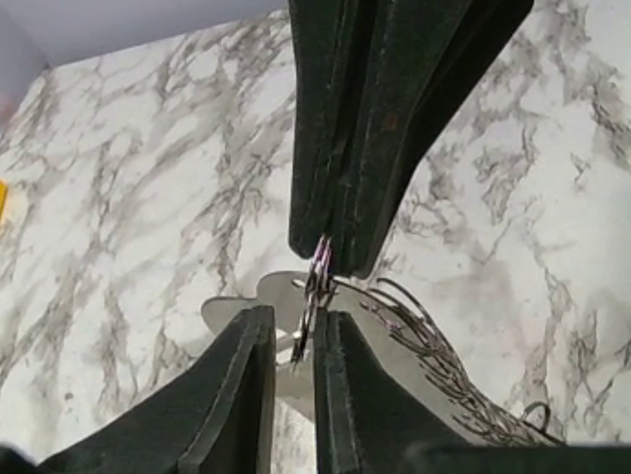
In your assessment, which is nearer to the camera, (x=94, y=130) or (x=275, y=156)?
(x=275, y=156)

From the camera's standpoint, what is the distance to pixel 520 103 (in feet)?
1.74

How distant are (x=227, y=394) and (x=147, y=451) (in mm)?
21

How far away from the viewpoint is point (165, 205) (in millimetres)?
623

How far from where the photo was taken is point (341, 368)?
107mm

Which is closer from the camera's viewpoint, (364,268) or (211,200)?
(364,268)

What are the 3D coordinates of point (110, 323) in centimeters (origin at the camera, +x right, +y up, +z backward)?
(-15.8, -6.6, -55.4)

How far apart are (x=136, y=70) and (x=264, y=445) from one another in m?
0.75

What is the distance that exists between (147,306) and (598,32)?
1.335 ft

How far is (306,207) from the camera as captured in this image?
0.481 feet

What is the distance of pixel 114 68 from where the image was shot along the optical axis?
2.749 feet

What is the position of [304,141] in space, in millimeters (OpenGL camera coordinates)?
(-2, 18, -138)

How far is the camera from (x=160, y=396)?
97 millimetres

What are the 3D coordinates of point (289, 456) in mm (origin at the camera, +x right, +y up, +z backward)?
(-15, -128, -417)

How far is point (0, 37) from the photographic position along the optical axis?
0.88 m

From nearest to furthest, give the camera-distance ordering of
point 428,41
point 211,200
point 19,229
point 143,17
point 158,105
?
1. point 428,41
2. point 211,200
3. point 19,229
4. point 158,105
5. point 143,17

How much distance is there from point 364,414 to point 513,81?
505 mm

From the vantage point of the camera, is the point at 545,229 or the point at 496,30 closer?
the point at 496,30

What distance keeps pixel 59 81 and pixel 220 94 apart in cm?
27.9

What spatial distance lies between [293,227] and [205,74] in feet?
2.05

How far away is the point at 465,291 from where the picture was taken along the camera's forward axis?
1.454 ft

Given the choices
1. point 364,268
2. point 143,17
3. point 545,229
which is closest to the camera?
point 364,268

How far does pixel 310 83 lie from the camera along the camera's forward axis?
0.13 m
